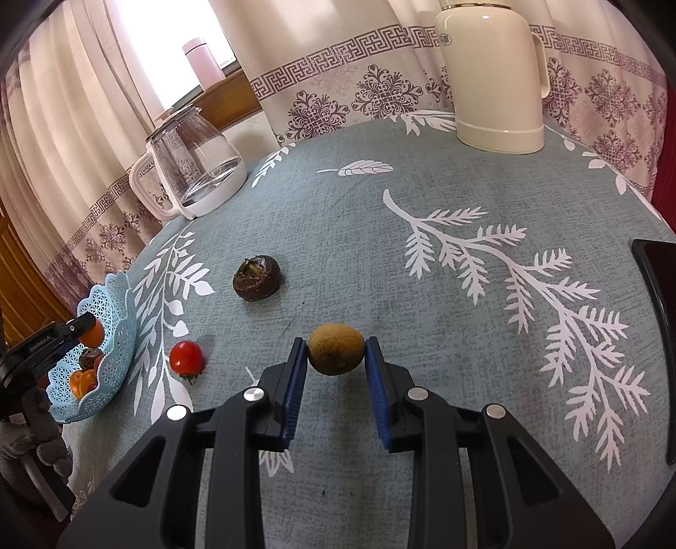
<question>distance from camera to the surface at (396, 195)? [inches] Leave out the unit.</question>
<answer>8.8</answer>
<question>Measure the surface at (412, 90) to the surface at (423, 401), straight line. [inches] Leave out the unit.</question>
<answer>20.3</answer>
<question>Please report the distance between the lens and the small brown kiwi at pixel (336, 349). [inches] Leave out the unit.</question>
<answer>4.4</answer>
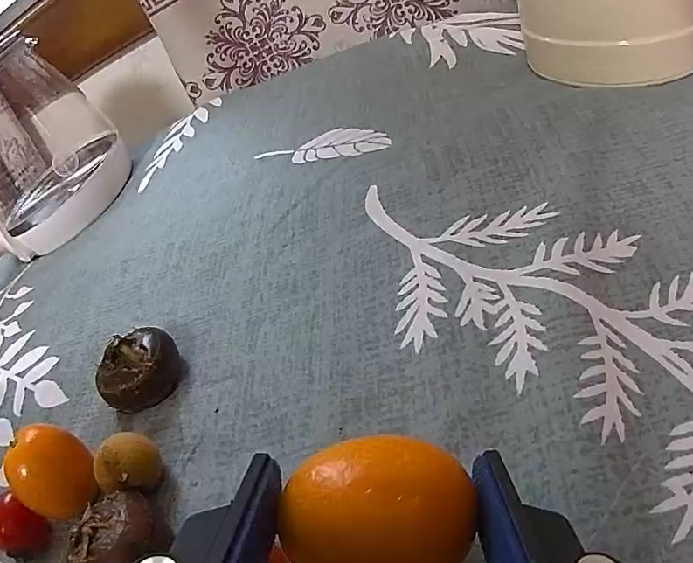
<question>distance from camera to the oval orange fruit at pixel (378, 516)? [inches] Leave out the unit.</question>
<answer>3.8</answer>
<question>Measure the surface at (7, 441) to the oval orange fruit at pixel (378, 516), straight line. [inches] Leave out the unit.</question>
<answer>9.8</answer>
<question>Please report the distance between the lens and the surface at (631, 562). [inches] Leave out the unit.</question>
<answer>4.0</answer>
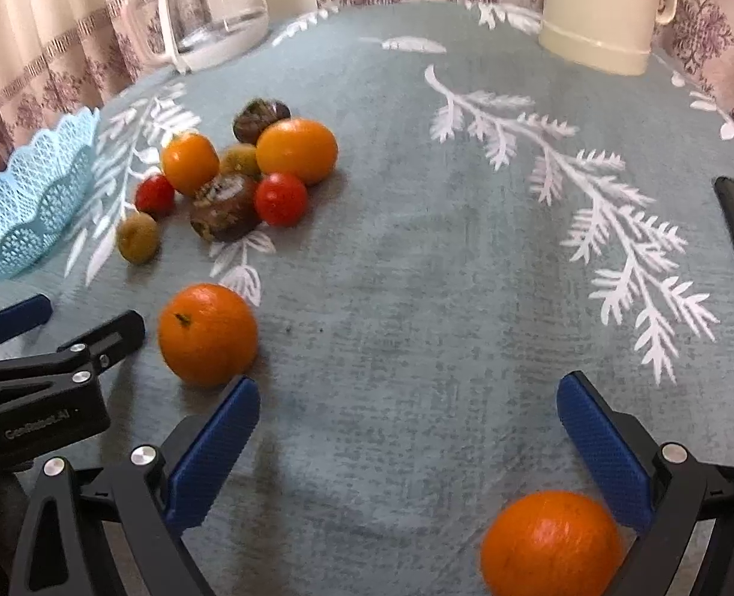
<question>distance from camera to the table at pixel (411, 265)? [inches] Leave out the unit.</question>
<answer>6.0</answer>
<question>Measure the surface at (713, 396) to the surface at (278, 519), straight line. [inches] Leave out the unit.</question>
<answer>6.5</answer>
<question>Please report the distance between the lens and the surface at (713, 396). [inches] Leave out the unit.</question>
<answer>3.6</answer>
